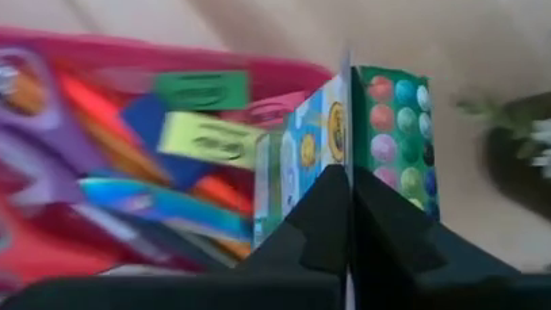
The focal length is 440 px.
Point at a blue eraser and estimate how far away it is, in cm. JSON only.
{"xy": [144, 114], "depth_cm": 20.8}
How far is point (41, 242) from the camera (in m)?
0.191
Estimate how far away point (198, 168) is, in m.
0.213
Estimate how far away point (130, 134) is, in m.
0.208
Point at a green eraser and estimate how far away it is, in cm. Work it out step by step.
Location: (194, 91)
Edge pixels: (155, 90), (248, 90)
Apparent span = 248 − 155 = 93 px
Real span ≈ 4.5 cm
Depth = focal length × real span / apparent span = 440 × 4.5 / 93 = 21.3 cm
